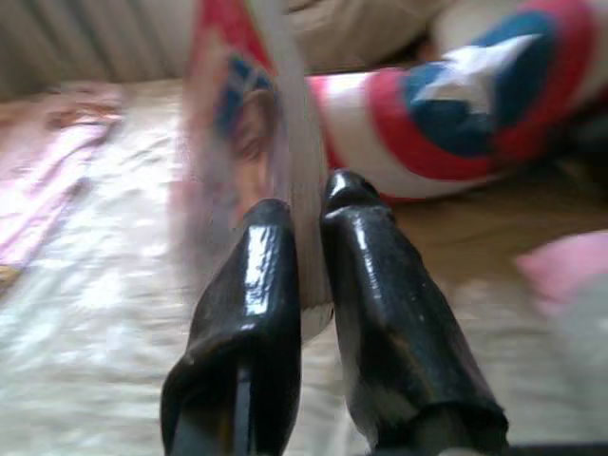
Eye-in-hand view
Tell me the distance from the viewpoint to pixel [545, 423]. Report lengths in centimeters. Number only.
37.6
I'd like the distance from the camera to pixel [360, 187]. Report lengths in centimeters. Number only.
8.1
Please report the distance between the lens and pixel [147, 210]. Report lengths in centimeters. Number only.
76.5
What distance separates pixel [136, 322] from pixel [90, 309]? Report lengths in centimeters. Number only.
9.1
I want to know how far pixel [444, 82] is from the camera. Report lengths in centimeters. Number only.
54.0
